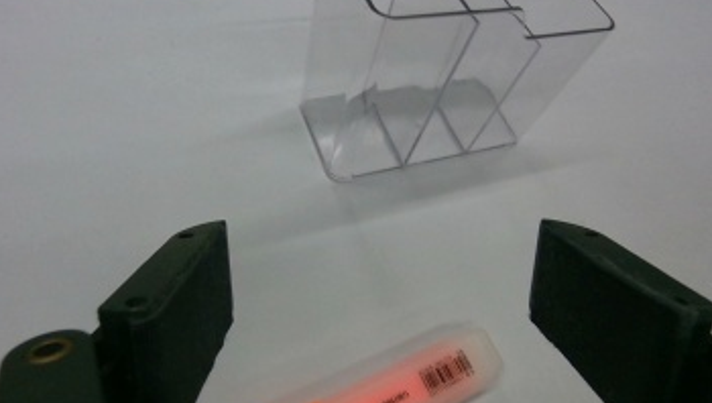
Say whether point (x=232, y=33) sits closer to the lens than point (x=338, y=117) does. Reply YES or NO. NO
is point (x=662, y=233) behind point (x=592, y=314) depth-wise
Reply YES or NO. YES
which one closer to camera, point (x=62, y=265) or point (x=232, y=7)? point (x=62, y=265)
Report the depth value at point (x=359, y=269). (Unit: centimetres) 21.3 centimeters
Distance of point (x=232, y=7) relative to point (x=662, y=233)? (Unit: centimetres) 30.5 centimeters
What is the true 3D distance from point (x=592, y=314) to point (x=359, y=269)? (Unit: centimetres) 13.9 centimeters
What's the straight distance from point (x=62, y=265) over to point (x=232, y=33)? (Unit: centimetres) 17.1 centimeters
